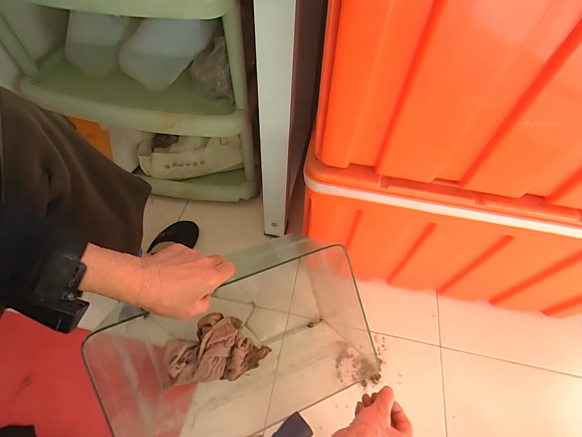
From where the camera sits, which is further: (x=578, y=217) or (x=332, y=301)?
(x=332, y=301)

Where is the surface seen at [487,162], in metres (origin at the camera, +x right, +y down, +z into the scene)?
(0.242, -0.069, 0.376)

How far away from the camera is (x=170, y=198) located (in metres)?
0.783

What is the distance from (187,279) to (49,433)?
48.3 cm

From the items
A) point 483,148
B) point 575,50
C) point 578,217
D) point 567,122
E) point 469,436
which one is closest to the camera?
point 575,50

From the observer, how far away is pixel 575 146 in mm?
343

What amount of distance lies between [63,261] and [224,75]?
0.416 m

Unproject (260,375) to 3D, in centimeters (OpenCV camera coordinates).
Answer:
(-5.3, 27.2, 52.9)

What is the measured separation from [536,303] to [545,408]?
19.8 cm

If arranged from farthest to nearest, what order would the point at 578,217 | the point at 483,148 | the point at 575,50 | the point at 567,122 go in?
1. the point at 578,217
2. the point at 483,148
3. the point at 567,122
4. the point at 575,50

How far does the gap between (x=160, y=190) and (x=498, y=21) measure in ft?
2.376

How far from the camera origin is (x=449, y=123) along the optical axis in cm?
34.5

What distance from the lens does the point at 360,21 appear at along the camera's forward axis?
26.3cm

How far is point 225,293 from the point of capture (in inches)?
26.24

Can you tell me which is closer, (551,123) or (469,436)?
(551,123)

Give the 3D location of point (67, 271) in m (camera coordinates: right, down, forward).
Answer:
(-0.201, 0.048, 0.275)

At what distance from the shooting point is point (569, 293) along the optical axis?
0.587m

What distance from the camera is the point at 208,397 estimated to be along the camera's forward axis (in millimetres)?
500

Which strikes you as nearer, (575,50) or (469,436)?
(575,50)

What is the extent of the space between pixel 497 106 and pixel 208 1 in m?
0.382

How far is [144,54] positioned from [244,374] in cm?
61.3

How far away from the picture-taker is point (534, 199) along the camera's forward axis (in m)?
0.415

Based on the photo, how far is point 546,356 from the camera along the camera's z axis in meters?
0.661
